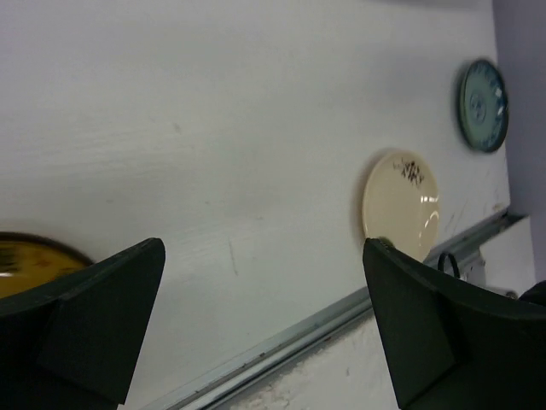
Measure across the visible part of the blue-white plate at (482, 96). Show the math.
True size ≈ 13.5 cm
Edge pixels: (483, 60), (483, 150)
Size in the image = 150 - 60 = 90 px
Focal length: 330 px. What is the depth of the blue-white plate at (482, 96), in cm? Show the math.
Depth = focal length · true size / size in the image = 330 · 13.5 / 90 = 49.5 cm
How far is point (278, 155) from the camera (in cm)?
30.7
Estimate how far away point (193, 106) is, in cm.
26.1
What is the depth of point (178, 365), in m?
0.26
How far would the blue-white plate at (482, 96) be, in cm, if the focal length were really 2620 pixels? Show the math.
Depth = focal length · true size / size in the image = 2620 · 13.5 / 90 = 393.0 cm
